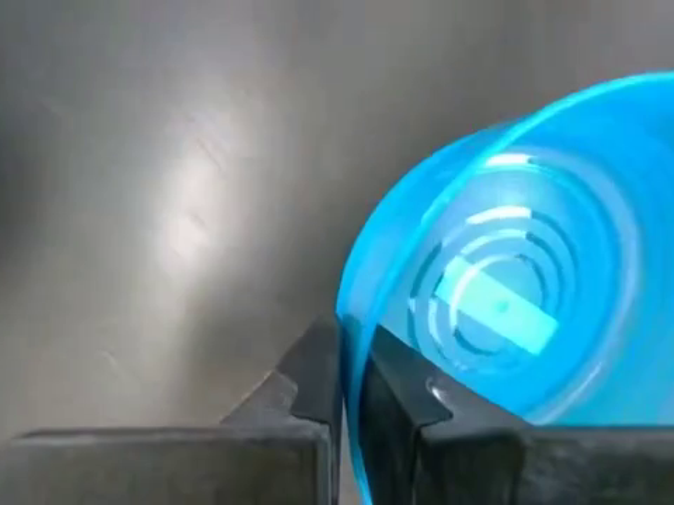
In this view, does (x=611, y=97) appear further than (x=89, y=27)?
No

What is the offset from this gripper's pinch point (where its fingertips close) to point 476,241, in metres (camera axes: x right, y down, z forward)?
(0.039, -0.023, 0.027)

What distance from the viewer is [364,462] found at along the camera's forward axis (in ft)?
0.29

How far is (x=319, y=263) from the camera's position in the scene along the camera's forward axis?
18.4 cm

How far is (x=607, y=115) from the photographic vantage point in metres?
0.12

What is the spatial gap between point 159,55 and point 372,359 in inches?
5.98

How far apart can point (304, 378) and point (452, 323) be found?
0.08m

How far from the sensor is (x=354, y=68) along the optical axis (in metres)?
0.18

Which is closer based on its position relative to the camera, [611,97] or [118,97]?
[611,97]

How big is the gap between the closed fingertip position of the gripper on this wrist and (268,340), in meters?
0.08

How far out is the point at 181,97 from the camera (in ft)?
0.57

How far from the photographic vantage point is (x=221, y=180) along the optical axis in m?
0.18

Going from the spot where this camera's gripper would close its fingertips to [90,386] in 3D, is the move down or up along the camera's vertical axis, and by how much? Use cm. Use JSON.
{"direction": "down", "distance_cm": 3.2}

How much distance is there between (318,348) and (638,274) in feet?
0.38

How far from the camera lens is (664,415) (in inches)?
5.48

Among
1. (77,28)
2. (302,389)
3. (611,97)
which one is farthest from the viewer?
(77,28)

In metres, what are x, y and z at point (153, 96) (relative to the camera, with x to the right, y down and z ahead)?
(-0.071, -0.061, 0.171)

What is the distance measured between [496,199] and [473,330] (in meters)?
0.04

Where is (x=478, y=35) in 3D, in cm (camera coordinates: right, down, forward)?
(5.8, -9.0, 19.2)

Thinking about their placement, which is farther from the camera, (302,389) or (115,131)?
(115,131)

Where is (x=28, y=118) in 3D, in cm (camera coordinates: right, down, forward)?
(-11.7, -5.1, 16.3)

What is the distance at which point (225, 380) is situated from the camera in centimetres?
17.9

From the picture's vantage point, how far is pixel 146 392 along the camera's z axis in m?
0.17

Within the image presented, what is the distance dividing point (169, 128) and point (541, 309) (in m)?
0.15

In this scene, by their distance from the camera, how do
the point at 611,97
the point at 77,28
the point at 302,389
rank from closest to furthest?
1. the point at 302,389
2. the point at 611,97
3. the point at 77,28

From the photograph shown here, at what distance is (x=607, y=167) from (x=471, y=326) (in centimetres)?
5.9

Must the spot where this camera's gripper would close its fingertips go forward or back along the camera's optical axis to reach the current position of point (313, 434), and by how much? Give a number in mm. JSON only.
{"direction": "back", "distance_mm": 74}
